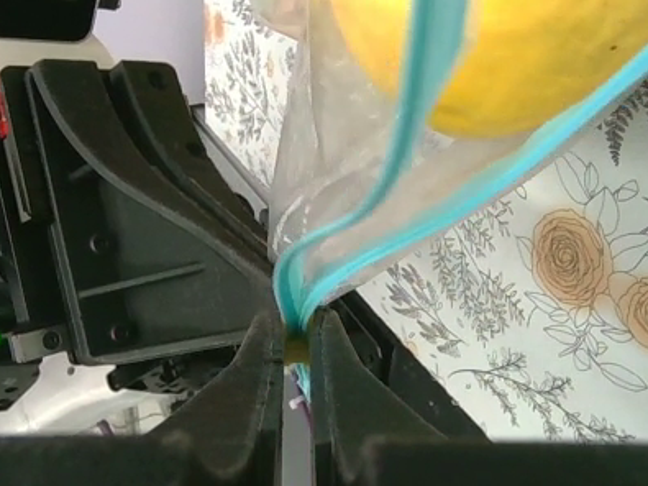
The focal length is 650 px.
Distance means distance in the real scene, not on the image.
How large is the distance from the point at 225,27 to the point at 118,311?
0.42 metres

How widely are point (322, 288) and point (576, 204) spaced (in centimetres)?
14.4

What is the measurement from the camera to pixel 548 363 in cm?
27.8

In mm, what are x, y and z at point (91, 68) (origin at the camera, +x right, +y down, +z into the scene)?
(-76, -57, 209)

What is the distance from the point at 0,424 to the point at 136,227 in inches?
12.52

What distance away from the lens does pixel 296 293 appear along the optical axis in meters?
0.15

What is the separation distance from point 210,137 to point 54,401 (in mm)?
322

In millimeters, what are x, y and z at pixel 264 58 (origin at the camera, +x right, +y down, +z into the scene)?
(-46, -142, 497)

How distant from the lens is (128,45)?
62.9 centimetres

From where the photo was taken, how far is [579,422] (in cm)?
26.8

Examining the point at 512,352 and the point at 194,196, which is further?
the point at 512,352

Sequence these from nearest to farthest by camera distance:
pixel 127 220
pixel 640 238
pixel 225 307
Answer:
pixel 225 307 → pixel 127 220 → pixel 640 238

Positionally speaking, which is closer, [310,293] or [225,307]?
[310,293]

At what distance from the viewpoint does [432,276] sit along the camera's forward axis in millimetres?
346

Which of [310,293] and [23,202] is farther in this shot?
[23,202]

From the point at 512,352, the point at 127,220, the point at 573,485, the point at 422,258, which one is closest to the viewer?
the point at 573,485

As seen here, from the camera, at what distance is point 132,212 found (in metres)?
0.20

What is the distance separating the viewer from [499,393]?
1.022ft

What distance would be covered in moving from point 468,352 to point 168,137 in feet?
0.64

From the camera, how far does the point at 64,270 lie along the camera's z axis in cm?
20.1

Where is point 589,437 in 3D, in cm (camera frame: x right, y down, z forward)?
(10.8, 7.9, 26.5)

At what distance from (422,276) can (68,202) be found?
207 mm

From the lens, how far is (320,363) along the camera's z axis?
0.356 feet
